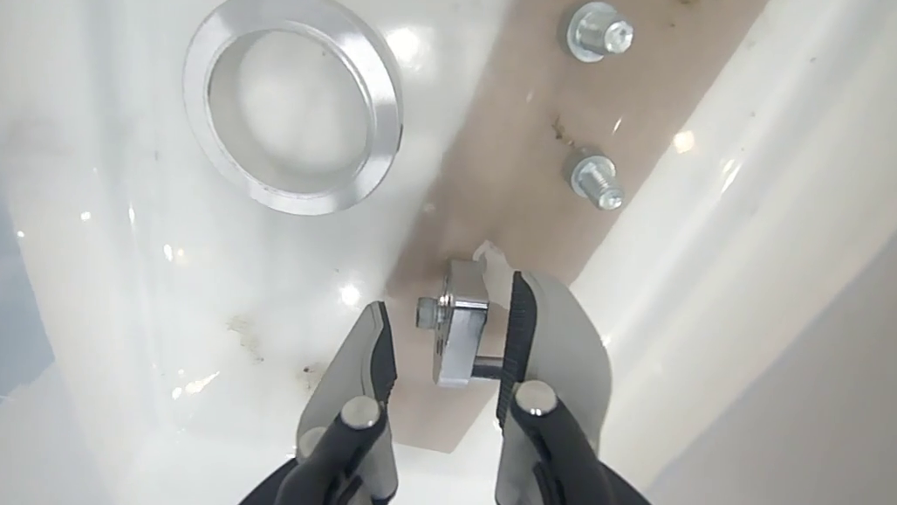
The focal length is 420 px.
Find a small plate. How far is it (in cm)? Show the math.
Position in the image: (462, 331)
Opposite edges: (447, 272), (463, 385)
Size in the image = sqrt((463 - 447)^2 + (385 - 272)^2) = 114 px
Physical size: about 3.5 cm
Depth = focal length * physical size / size in the image = 420 * 3.5 / 114 = 12.9 cm
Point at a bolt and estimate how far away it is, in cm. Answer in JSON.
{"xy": [599, 31], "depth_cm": 9.5}
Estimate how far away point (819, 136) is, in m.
0.123
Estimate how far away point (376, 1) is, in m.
0.094
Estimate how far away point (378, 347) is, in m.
0.109
